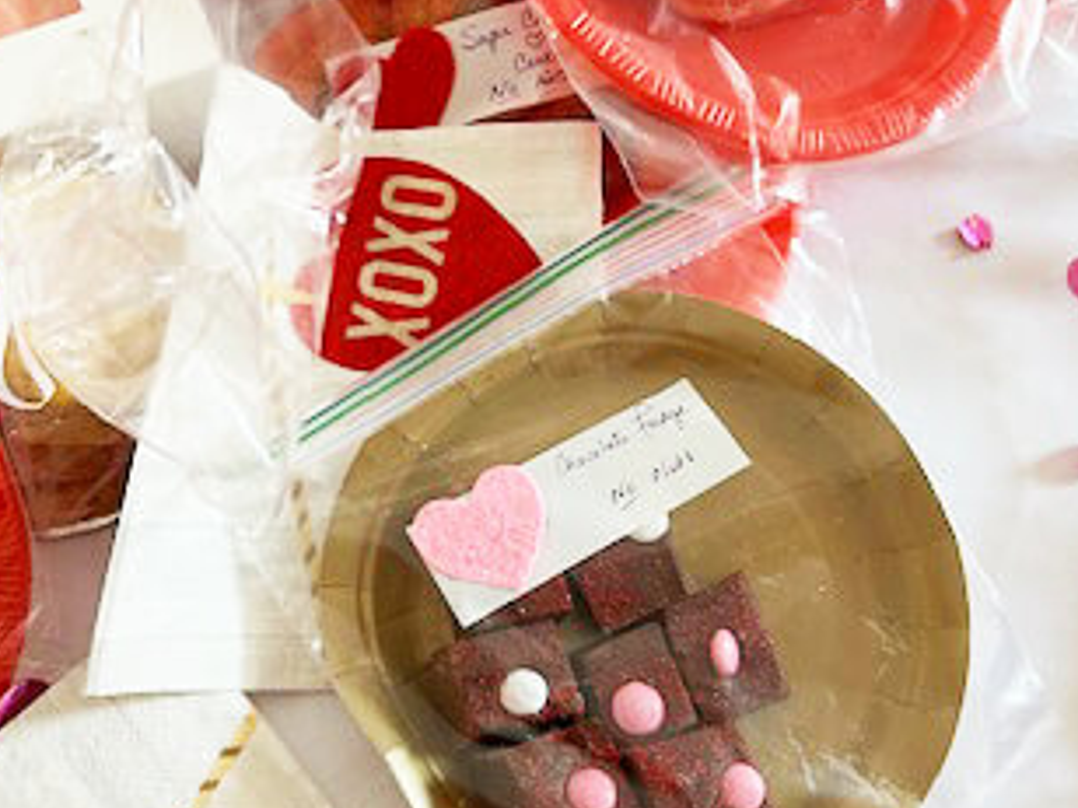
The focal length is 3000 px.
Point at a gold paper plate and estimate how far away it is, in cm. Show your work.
Position in the image: (761, 526)
Opposite edges: (397, 421), (943, 750)
Apparent size = sqrt((943 - 397)**2 + (750 - 421)**2) = 637 px
Real size ~ 16.7 cm
Depth = focal length * real size / apparent size = 3000 * 16.7 / 637 = 78.6 cm
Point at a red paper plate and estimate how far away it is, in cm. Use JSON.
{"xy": [782, 57], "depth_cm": 85.3}
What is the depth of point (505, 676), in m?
0.764
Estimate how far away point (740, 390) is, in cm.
80.5
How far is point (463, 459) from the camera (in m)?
0.789
